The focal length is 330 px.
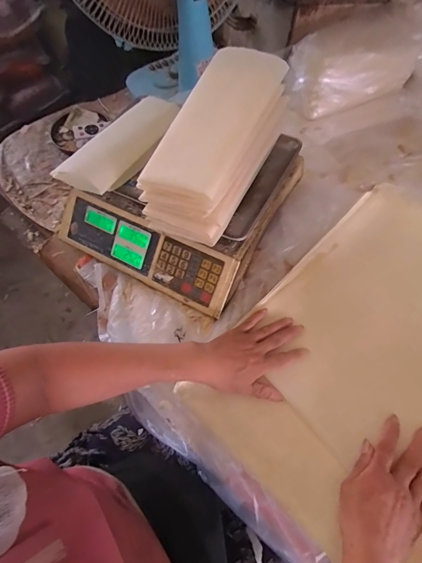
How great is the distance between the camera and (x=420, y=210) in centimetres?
55.7

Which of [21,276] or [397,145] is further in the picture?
[21,276]

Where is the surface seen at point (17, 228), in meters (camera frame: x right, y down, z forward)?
(-0.430, -0.118, 0.729)

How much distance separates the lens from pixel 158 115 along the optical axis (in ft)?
1.756

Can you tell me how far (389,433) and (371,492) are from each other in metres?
0.078

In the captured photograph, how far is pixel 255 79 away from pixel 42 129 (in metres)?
0.584

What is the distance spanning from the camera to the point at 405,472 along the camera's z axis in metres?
0.380

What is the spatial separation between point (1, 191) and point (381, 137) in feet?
2.726

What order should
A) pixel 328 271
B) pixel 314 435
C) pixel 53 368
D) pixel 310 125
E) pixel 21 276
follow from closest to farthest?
1. pixel 53 368
2. pixel 314 435
3. pixel 328 271
4. pixel 310 125
5. pixel 21 276

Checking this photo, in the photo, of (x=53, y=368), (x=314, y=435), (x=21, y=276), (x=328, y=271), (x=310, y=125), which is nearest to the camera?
(x=53, y=368)

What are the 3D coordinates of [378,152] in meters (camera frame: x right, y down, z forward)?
(0.341, -0.263, 0.668)

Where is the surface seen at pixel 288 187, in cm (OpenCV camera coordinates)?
(12.9, -15.8, 54.9)

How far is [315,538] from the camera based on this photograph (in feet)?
1.262

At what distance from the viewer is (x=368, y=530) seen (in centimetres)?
33.9

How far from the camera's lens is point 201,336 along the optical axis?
0.498 meters

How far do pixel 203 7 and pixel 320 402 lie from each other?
27.46 inches

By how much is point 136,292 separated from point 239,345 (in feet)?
0.675

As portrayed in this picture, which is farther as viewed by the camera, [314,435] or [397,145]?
[397,145]

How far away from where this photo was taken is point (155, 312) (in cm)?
50.9

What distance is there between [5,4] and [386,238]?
147.3cm

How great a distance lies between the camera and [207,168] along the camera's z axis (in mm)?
398

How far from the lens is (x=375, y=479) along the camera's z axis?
368 millimetres

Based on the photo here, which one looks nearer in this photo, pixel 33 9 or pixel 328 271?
pixel 328 271
